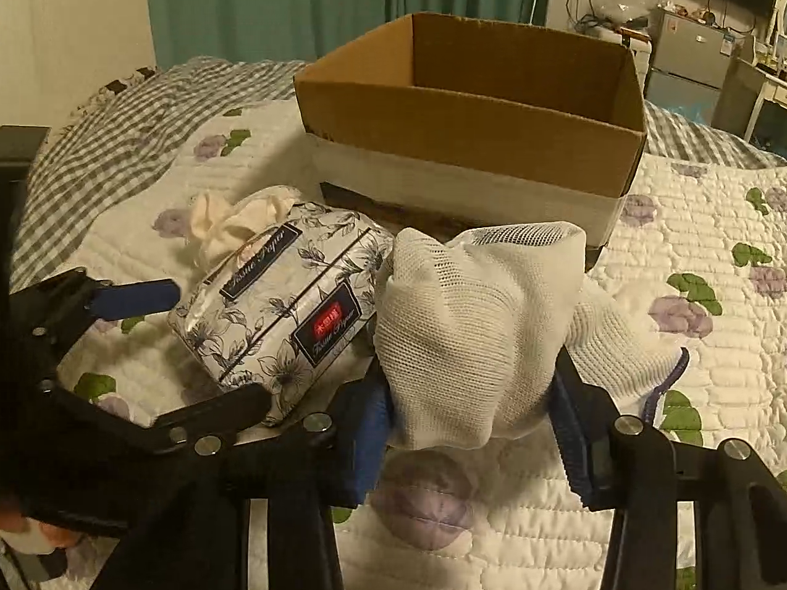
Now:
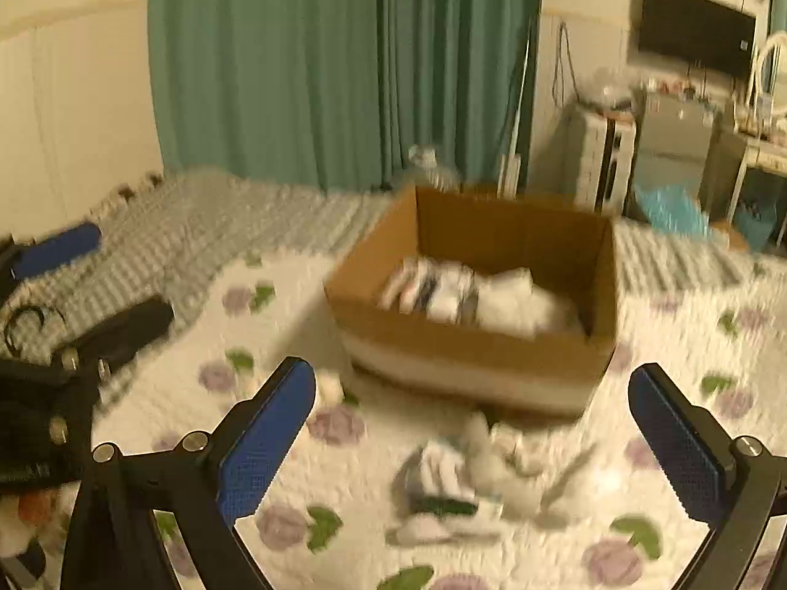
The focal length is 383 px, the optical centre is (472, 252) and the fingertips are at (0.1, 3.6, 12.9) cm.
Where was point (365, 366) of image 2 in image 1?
[338, 187]
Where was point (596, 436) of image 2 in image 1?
[616, 286]
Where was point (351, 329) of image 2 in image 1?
[324, 135]
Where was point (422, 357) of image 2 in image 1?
[407, 161]
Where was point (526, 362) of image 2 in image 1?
[534, 161]
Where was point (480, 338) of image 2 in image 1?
[480, 113]
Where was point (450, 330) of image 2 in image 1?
[442, 106]
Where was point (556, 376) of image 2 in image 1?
[571, 187]
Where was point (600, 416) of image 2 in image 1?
[619, 268]
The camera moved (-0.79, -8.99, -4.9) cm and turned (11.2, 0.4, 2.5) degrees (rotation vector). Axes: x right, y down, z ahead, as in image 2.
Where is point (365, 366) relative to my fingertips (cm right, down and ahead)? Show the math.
In image 1: (338, 187)
Lens distortion: too large to triangulate
Depth ≈ 31.7 cm
Right of the camera ≈ -9.4 cm
Down from the camera ≈ 10.0 cm
Offset = (right, down, depth) − fingertips = (-9.4, 10.0, 31.7) − (0.1, 3.6, 12.9) = (-9.5, 6.4, 18.8) cm
Between the fingers? no
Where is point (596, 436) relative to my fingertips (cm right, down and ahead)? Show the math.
In image 1: (616, 286)
Lens distortion: too large to triangulate
Depth ≈ 29.1 cm
Right of the camera ≈ 10.7 cm
Down from the camera ≈ 15.9 cm
Offset = (right, down, depth) − fingertips = (10.7, 15.9, 29.1) − (0.1, 3.6, 12.9) = (10.6, 12.3, 16.2) cm
Between the fingers? no
